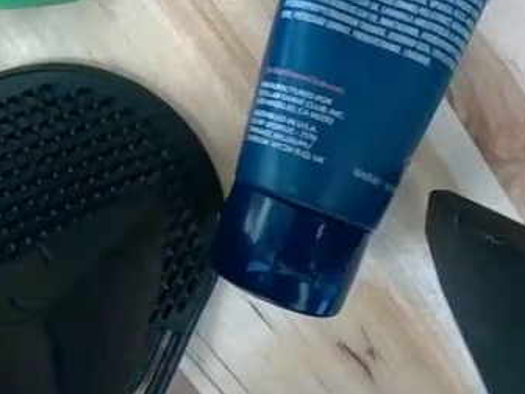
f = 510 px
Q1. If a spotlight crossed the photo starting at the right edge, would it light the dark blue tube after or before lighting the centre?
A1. before

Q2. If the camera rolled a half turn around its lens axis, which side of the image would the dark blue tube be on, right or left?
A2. left

